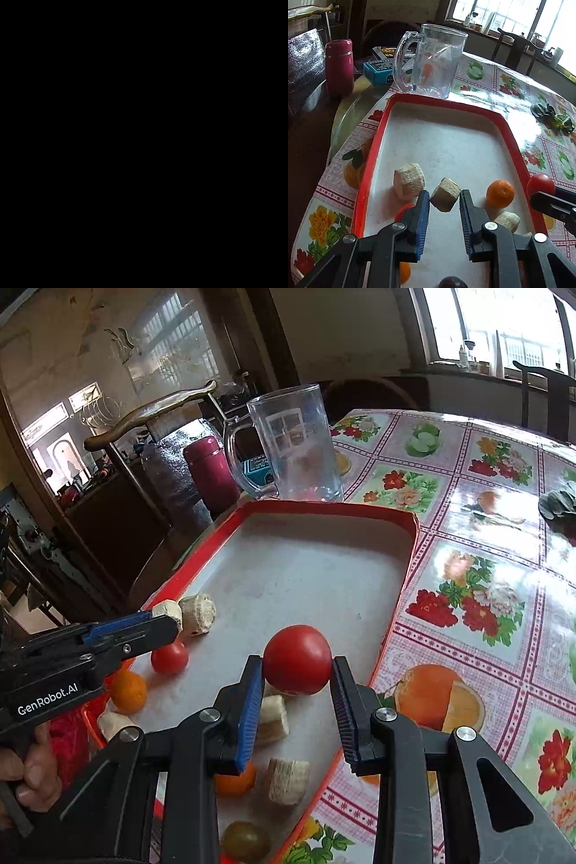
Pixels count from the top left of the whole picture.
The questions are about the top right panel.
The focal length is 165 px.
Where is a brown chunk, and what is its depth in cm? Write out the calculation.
Pixel: (445, 197)
Opposite edges: (435, 188), (455, 201)
Apparent span = √((455 − 435)² + (201 − 188)²) = 24 px
Physical span ≈ 1.8 cm
Depth = focal length × physical span ÷ apparent span = 165 × 1.8 ÷ 24 = 12.4 cm
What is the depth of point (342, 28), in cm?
87.3
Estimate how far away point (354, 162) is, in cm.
18.8
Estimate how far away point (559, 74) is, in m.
1.28
